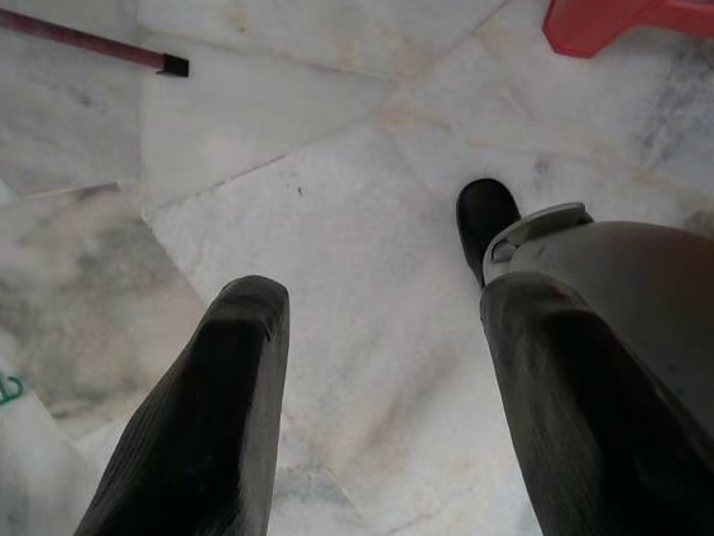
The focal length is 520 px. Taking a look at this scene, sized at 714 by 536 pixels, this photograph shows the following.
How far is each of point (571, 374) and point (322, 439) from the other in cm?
64.7

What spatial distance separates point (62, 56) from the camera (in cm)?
65.4

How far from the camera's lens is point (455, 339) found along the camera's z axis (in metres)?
0.634

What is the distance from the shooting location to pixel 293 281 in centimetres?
65.3

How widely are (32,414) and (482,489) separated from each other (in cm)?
63.9

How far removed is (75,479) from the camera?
742 millimetres

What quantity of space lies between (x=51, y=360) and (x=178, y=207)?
298mm

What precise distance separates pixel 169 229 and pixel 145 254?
4.9 centimetres

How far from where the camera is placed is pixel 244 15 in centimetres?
61.4

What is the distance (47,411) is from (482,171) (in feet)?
2.250

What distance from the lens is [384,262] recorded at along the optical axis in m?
0.635

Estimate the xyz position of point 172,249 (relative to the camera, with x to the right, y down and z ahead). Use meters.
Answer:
(-0.241, -0.024, 0.669)

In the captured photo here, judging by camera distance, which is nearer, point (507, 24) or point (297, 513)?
point (507, 24)

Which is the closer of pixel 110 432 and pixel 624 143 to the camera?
pixel 624 143

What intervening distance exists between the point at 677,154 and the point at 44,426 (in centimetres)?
90.3

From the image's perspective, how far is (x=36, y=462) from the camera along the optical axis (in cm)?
75.1

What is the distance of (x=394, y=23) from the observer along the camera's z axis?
1.954ft

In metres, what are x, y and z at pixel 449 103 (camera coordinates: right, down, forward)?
(0.108, -0.193, 0.600)

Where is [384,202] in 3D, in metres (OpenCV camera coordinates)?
(0.034, -0.079, 0.625)

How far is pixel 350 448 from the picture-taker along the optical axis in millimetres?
671
